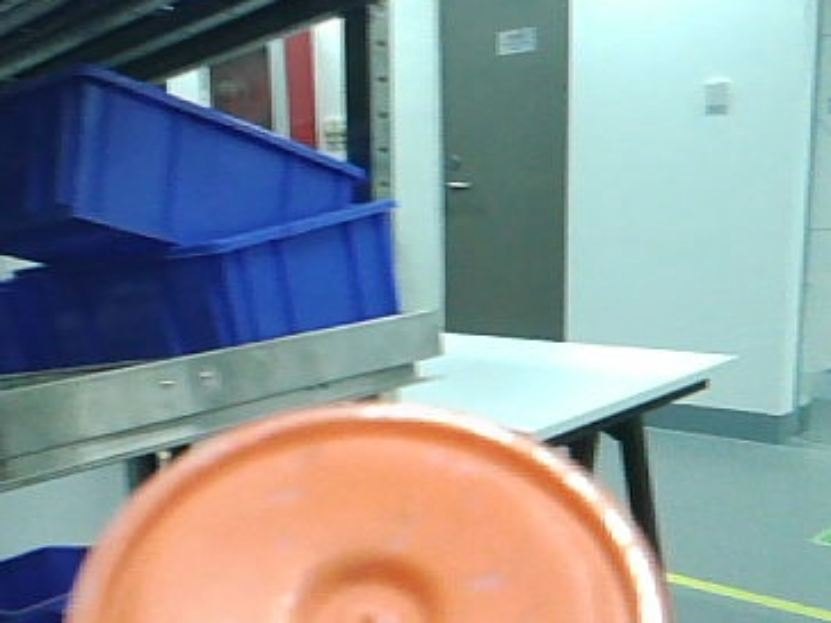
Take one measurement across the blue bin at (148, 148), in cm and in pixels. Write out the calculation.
Actual span ≈ 16.8 cm
Edge pixels: (140, 82), (161, 245)
Apparent span = sqrt((161 - 140)^2 + (245 - 82)^2) = 164 px
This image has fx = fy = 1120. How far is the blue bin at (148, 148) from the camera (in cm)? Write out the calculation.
Distance = focal length * actual span / apparent span = 1120 * 16.8 / 164 = 114.7 cm
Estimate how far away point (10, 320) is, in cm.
134.3
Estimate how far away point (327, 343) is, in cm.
119.6
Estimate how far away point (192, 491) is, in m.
0.093
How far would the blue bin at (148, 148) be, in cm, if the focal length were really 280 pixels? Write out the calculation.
Distance = focal length * actual span / apparent span = 280 * 16.8 / 164 = 28.7 cm
